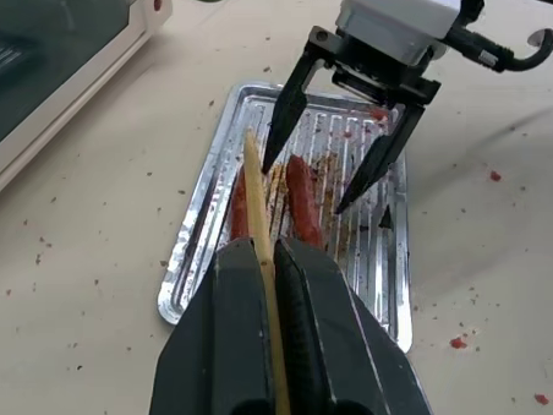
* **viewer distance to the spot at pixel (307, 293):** 7.3 centimetres
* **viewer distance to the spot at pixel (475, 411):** 23.7 centimetres
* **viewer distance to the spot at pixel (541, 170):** 35.3 centimetres
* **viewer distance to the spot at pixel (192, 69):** 43.8 centimetres
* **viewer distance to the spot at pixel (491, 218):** 32.0 centimetres
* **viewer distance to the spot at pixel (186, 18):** 50.2 centimetres
